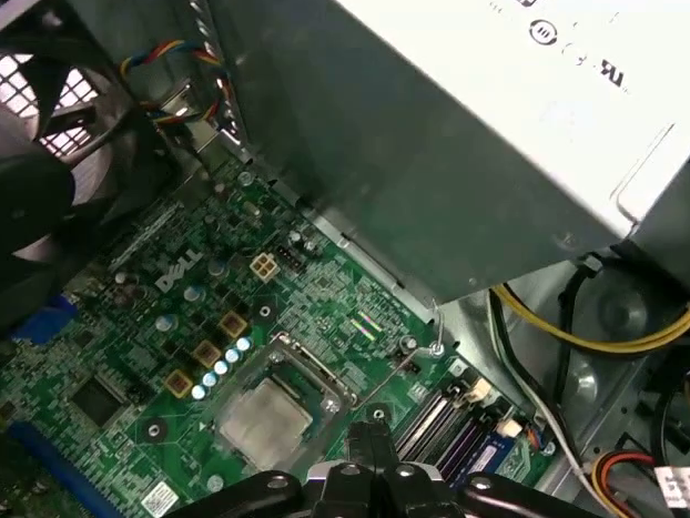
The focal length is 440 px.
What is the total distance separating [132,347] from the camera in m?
0.211

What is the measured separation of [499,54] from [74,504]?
0.226 meters

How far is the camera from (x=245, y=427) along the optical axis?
0.660 ft

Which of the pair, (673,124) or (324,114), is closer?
(673,124)

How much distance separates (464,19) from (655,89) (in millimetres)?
45

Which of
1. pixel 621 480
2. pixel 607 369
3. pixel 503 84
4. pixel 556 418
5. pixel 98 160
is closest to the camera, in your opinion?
pixel 503 84

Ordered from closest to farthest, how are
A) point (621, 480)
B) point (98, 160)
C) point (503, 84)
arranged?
point (503, 84)
point (98, 160)
point (621, 480)

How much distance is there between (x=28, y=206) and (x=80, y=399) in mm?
116

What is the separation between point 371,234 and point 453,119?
0.111m

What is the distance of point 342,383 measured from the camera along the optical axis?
213 millimetres

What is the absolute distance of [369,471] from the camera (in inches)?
4.18

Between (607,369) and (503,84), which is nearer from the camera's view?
(503,84)

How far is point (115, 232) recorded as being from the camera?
175mm

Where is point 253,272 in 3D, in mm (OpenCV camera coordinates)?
(-47, 7, 223)

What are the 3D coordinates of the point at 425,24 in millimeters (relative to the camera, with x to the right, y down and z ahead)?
(17, -51, 95)

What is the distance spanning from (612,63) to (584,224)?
37 mm

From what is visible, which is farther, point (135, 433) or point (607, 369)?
point (607, 369)

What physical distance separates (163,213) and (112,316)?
0.187 feet

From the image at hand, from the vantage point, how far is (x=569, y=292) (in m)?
0.242

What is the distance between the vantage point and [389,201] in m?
0.159

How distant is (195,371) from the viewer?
209 millimetres

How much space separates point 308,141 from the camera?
0.170m

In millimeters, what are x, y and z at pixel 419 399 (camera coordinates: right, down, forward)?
(37, 70, 216)
